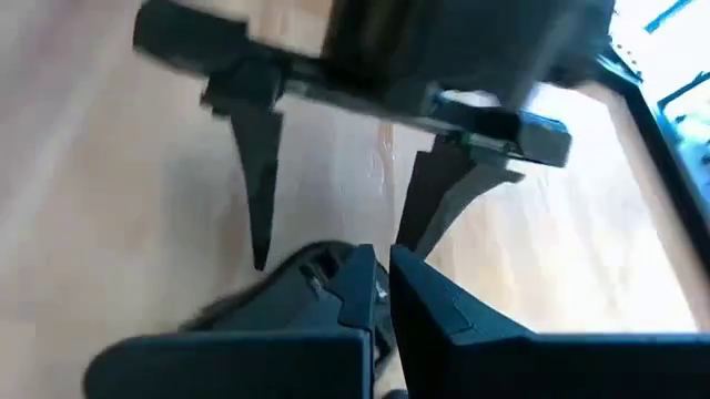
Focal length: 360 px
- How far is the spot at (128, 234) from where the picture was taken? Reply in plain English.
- Maybe 0.16 metres.
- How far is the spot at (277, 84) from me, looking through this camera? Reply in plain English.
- 0.13 metres, roughly.
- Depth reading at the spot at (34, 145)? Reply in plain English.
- I'd say 0.16 metres.
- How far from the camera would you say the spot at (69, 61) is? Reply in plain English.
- 0.19 metres.
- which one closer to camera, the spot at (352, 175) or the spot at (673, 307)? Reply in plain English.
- The spot at (352, 175) is the nearer one.
